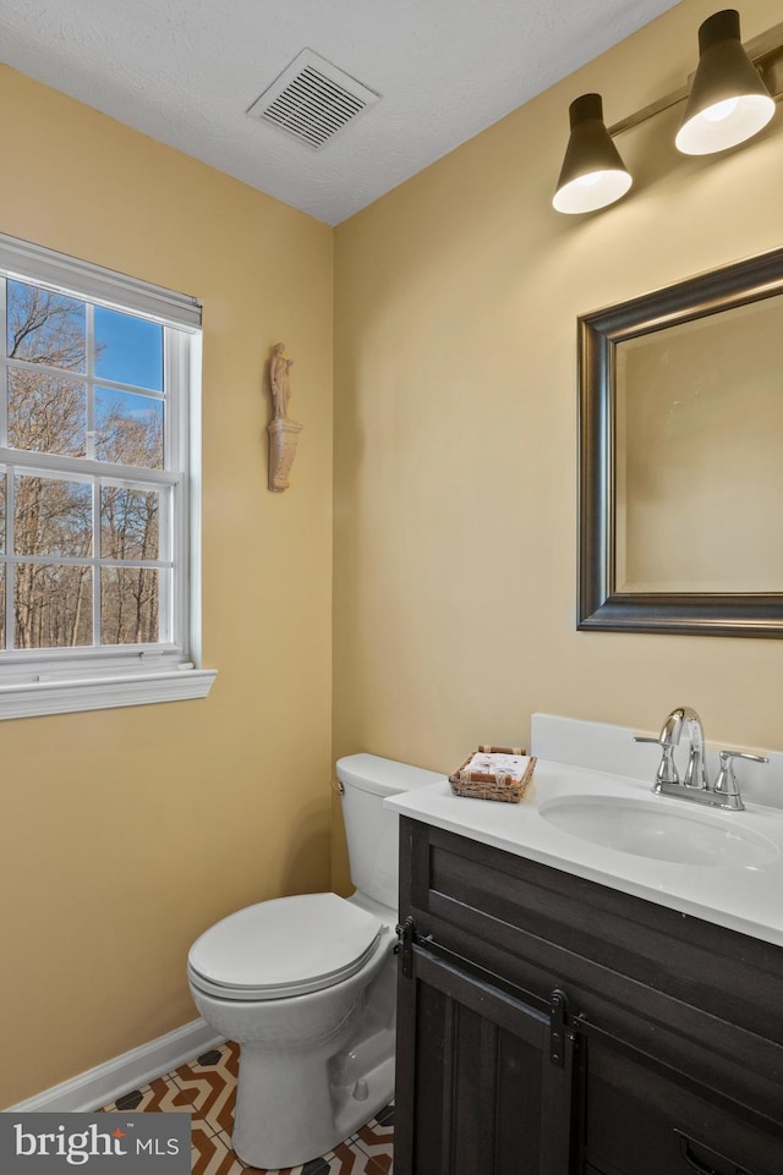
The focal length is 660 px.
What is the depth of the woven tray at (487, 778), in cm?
134.0
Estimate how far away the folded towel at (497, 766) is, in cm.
144.8
